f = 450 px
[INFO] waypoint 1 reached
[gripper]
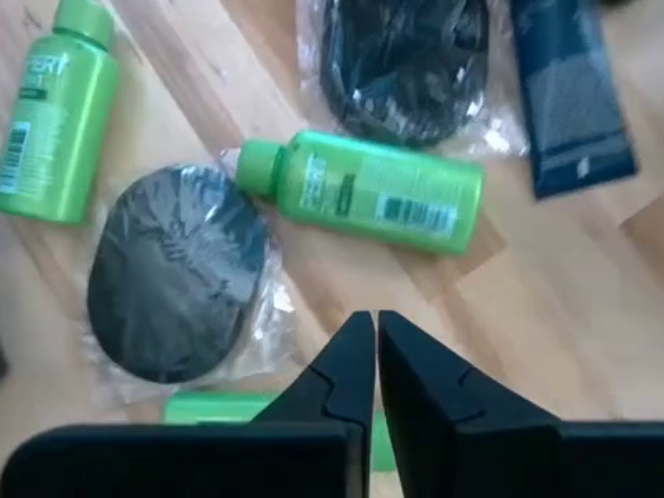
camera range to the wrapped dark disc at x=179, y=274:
199 mm
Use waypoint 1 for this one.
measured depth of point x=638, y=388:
189 mm
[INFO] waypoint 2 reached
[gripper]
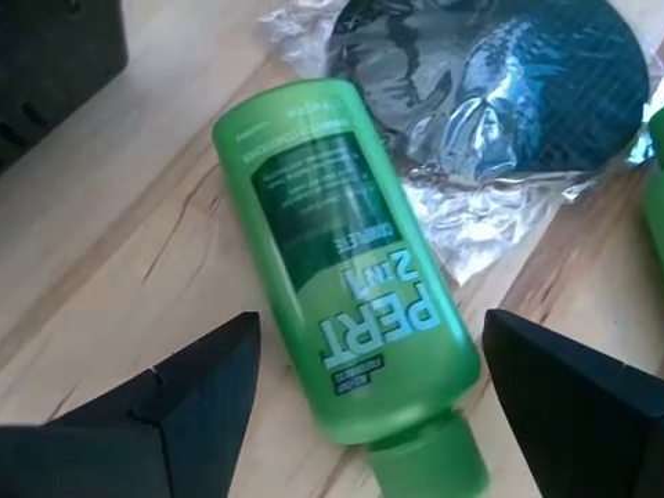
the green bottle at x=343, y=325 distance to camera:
91 mm
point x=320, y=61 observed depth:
137 mm
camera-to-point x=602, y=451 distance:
67 mm
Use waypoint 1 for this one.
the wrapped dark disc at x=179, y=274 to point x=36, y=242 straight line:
75 mm
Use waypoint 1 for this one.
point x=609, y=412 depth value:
189 mm
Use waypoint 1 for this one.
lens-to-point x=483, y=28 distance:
199 mm
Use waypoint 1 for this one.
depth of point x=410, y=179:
178 mm
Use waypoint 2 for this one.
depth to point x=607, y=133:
129 mm
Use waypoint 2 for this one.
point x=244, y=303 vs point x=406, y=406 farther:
point x=244, y=303
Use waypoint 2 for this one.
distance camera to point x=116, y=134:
125 mm
